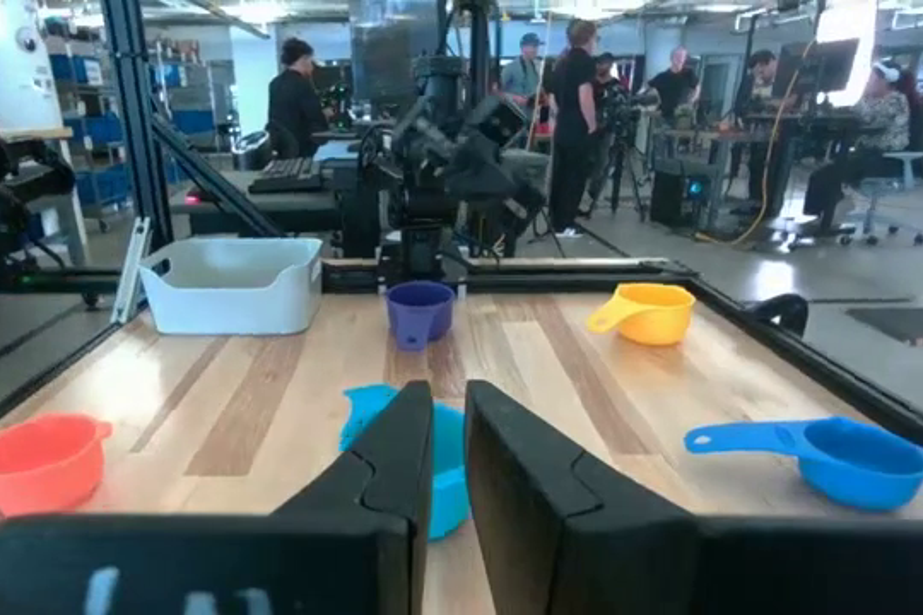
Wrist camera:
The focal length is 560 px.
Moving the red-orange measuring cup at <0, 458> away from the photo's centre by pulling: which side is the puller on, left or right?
left

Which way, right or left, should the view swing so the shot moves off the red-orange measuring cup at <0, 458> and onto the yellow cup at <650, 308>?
right

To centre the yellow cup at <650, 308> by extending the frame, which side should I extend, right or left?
right

